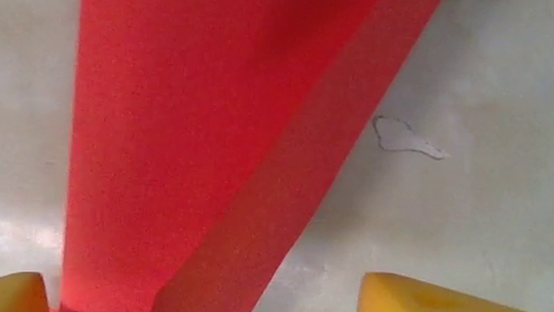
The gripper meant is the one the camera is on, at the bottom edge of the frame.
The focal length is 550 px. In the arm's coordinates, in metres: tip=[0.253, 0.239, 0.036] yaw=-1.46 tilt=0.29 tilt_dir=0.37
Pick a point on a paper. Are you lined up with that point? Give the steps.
Paper: at (215, 33)
Spot straight below the gripper: (210, 249)
Offset right in the picture ~ 0.001 m
Offset up in the picture ~ 0.044 m
Picture right, in the arm's axes = (cos(yaw), sin(yaw)) = (cos(-1.46), sin(-1.46)) = (0.111, -0.994)
Picture up, in the arm's axes = (-sin(yaw), cos(yaw)) = (0.994, 0.111)
Move = offset right * picture right + offset up * picture up = 0.001 * (0.111, -0.994) + 0.044 * (0.994, 0.111) = (0.044, 0.004) m
Goal = tip + move = (0.253, 0.239) + (0.044, 0.004) = (0.297, 0.243) m
Length of the move = sqrt(0.044**2 + 0.004**2) = 0.044 m
Lined up (within 0.02 m)? 0.044 >= 0.02, so no
